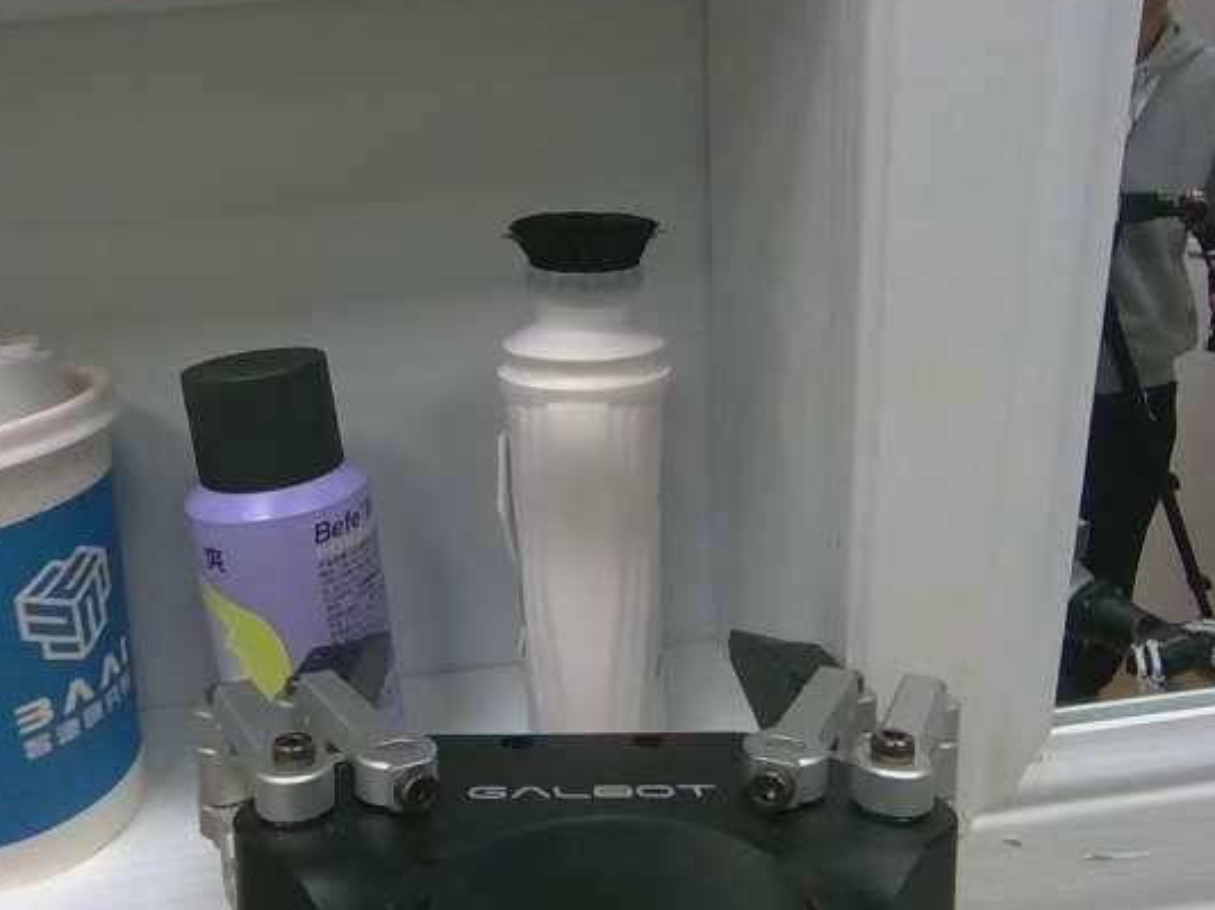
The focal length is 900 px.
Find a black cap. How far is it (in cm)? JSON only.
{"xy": [262, 406], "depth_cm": 20.3}
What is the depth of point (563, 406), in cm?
19.8
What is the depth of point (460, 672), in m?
0.30
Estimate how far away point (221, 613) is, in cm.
21.3
